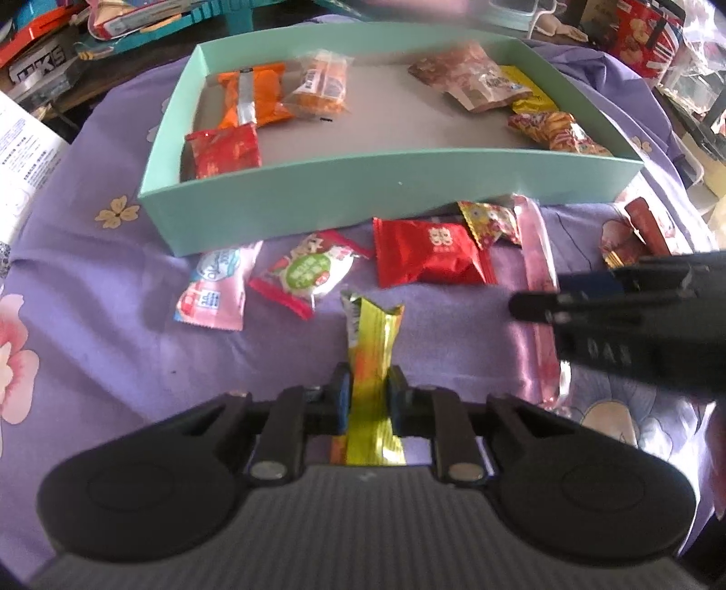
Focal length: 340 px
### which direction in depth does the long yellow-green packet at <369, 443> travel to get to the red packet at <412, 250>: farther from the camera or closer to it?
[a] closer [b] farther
[b] farther

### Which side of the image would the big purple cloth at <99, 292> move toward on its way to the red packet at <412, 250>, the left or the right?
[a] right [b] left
[a] right

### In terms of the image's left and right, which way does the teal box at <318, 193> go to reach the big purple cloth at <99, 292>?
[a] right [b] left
[b] left

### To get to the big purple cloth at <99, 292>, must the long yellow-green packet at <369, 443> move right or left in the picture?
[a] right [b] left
[b] left

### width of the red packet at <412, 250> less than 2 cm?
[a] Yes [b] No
[b] No

